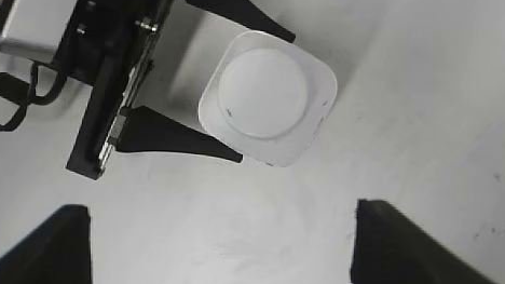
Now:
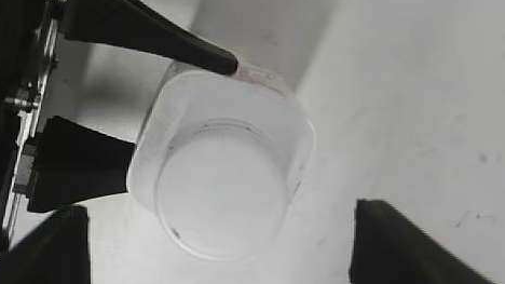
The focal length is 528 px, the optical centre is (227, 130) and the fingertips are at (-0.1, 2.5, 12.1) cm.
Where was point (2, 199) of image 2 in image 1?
[105, 131]
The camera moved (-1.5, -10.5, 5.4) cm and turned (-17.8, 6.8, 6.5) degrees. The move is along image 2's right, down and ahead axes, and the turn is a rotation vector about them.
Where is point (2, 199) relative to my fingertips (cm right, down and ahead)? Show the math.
Match in image 1: (105, 131)
Lens distortion: small
With the camera's turn undone = (105, 131) rotated by (17.8, -6.8, -6.5) degrees = (20, -22)
Shift in y = -22 - 199 = -221 px
Pixels from centre = -22 - 130 = -152 px
Depth = (focal length * move down - pixels from centre * move ahead) / shift = (528 * (-10.5) - (-152) * 5.4) / (-221) = (-5544 - (-820.8)) / (-221) = -4723.2 / (-221) = 21.4 cm
Right of the camera = (x - centre x) * depth / focal length = (2 - 227) * 21.4 / 528 = -9.1 cm
Down from the camera = (y - centre y) * depth / focal length = (199 - 130) * 21.4 / 528 = 2.8 cm
Offset = (right, down, depth) - fingertips = (-9.1, 2.8, 21.4) - (-0.1, 2.5, 12.1) = (-9.0, 0.3, 9.3) cm
Between the fingers? no
